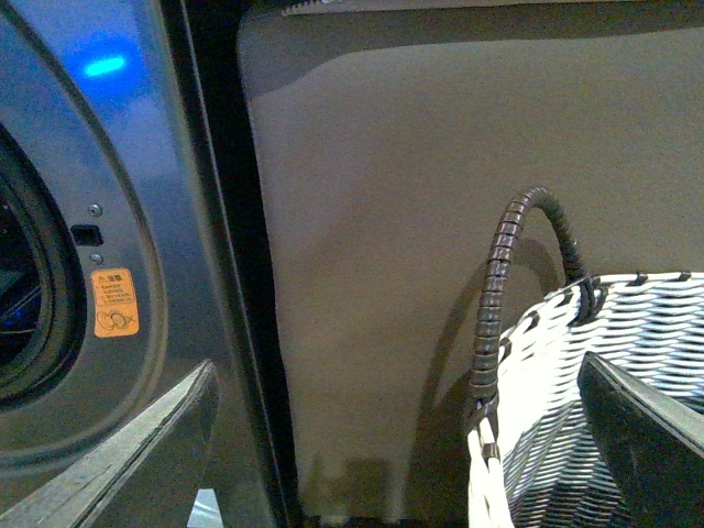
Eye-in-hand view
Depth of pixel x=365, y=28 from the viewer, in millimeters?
250 millimeters.
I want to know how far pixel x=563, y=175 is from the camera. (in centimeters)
28.6 centimeters.
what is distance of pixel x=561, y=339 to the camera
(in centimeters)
30.4 centimeters.
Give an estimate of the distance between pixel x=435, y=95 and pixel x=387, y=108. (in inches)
1.2 inches.
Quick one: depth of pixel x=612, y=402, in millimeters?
88 millimeters.
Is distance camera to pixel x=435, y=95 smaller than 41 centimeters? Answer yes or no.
Yes.
